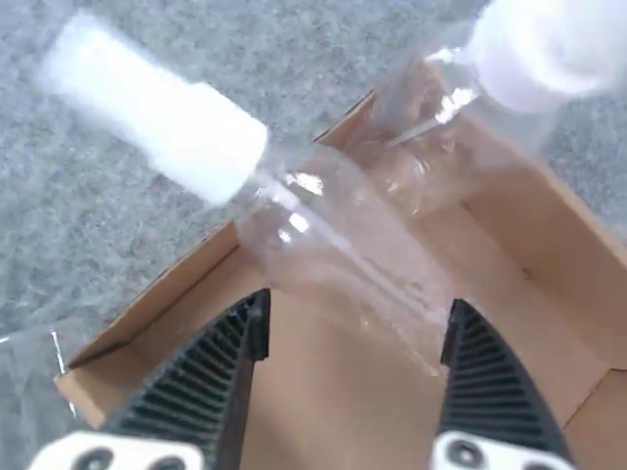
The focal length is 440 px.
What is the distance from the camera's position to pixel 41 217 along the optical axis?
18.2 cm

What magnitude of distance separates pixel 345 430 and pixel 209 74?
17.1 centimetres

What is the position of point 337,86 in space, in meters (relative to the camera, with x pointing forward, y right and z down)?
(0.218, 0.007, -0.073)

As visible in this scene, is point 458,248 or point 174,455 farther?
point 458,248

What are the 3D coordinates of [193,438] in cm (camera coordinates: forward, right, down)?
(9.0, -2.6, 4.1)

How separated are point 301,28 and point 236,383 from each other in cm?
17.9

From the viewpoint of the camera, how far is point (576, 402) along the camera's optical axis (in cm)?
20.2

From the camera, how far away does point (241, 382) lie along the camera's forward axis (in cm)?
10.9

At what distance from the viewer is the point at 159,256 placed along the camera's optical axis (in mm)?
187

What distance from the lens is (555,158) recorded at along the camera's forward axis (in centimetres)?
22.4

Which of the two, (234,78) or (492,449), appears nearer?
(492,449)

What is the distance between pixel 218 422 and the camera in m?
0.093

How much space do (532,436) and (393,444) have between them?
13.0cm

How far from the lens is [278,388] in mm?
188

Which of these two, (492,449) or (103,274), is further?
(103,274)

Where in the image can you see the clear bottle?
(328, 240)

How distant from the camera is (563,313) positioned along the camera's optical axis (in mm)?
208

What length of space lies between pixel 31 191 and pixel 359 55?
16.1 centimetres
